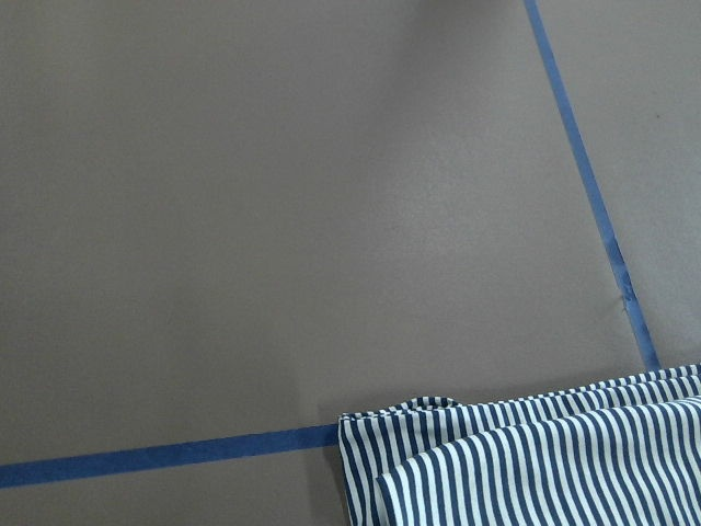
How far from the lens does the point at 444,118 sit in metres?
0.33

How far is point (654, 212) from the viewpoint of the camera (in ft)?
1.08

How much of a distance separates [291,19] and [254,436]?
0.27m

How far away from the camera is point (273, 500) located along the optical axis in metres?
0.24

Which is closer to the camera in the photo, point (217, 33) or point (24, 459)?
point (24, 459)

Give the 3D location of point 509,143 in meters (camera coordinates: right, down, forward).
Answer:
(0.103, -0.080, 0.332)

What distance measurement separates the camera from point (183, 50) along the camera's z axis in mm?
321

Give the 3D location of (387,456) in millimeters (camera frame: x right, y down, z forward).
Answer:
(17, 91, 244)

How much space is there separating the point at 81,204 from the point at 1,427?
117 millimetres

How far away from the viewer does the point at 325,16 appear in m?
0.35

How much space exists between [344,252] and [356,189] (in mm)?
42

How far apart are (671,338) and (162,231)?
298 millimetres

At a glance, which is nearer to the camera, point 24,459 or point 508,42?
point 24,459

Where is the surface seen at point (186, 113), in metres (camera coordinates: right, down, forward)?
(-0.099, -0.092, 0.306)

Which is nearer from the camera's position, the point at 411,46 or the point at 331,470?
the point at 331,470

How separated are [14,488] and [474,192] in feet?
0.93

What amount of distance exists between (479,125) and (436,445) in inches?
8.00

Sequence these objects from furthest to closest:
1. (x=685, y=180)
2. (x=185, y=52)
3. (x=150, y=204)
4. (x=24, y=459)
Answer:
(x=685, y=180), (x=185, y=52), (x=150, y=204), (x=24, y=459)

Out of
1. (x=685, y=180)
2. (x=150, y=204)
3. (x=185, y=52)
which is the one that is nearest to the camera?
(x=150, y=204)

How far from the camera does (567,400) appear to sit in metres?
0.27

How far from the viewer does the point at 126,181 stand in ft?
0.93

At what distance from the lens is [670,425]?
26.0 centimetres

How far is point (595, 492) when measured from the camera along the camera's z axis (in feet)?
0.80
